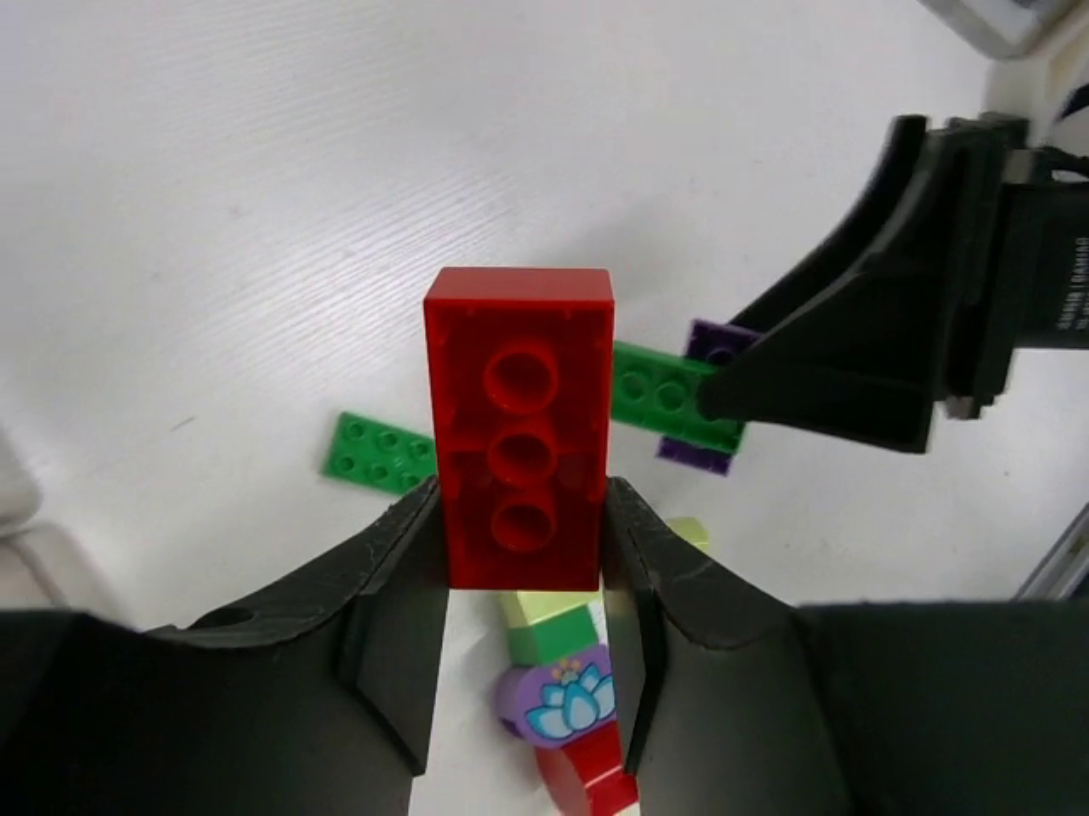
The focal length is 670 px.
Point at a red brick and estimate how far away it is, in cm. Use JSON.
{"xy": [519, 408], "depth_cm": 11.5}
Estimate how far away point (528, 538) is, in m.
0.131
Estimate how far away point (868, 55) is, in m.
0.490
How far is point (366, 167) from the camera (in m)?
0.328
